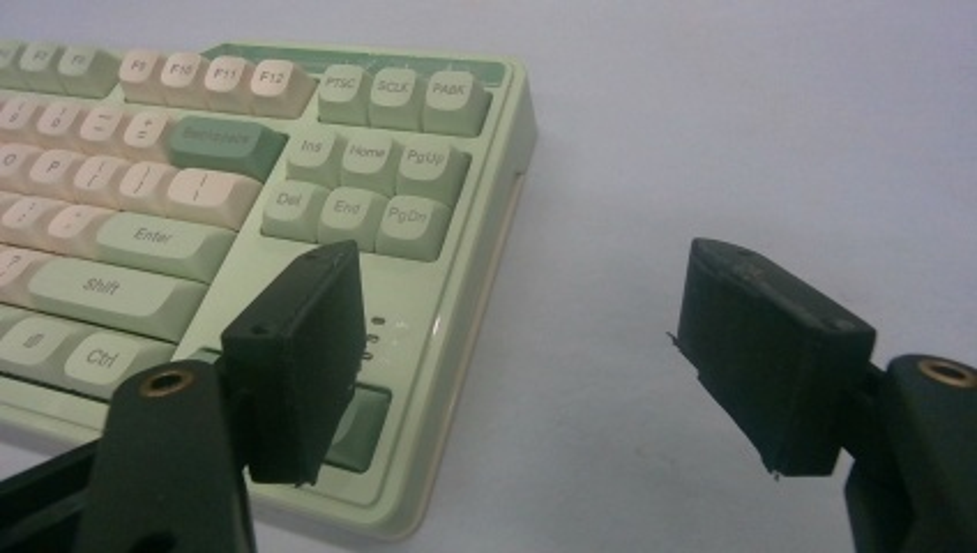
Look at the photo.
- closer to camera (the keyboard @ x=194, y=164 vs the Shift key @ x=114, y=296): Shift key
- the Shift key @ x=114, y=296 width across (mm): 17
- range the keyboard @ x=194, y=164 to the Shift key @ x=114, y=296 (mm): 50
